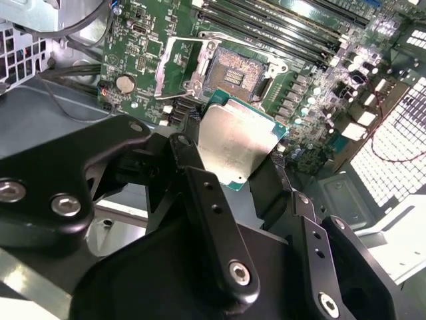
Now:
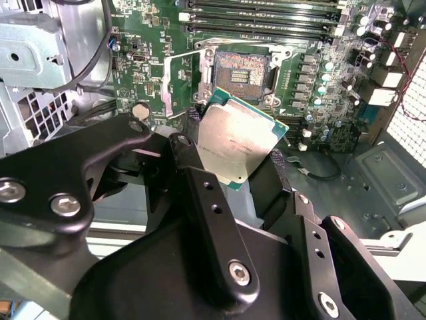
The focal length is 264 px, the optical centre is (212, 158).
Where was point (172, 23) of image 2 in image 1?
[182, 4]
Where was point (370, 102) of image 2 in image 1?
[343, 133]
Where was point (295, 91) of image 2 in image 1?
[280, 106]
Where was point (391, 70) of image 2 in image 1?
[366, 109]
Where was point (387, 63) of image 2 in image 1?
[365, 103]
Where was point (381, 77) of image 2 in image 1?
[357, 113]
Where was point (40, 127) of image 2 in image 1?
[10, 69]
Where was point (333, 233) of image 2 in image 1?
on the gripper
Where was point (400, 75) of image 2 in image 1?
[373, 116]
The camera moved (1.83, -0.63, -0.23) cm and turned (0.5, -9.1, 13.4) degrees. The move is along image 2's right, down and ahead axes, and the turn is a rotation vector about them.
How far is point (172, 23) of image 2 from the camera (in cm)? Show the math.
Match in image 1: (182, 4)
Lens distortion: small
Corrected for the turn = (182, 4) rotated by (-0.5, 9.1, -13.4) degrees = (190, 16)
Parallax in x = 190 - 172 = 18 px
Pixels from centre = 190 - 212 = -22 px
Depth = (focal length × move right - pixels from centre × move ahead) / parallax = (264 × 1.83 - (-22) × (-0.23)) / 18 = (483.12 - 5.06) / 18 = 478.06 / 18 = 26.6 cm
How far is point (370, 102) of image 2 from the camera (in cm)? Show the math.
Match in image 1: (343, 133)
Lens distortion: small
Corrected for the turn = (343, 133) rotated by (-0.5, 9.1, -13.4) degrees = (389, 95)
Parallax in x = 389 - 370 = 19 px
Pixels from centre = 389 - 212 = 177 px
Depth = (focal length × move right - pixels from centre × move ahead) / parallax = (264 × 1.83 - 177 × (-0.23)) / 19 = (483.12 - (-40.71)) / 19 = 523.83 / 19 = 27.6 cm
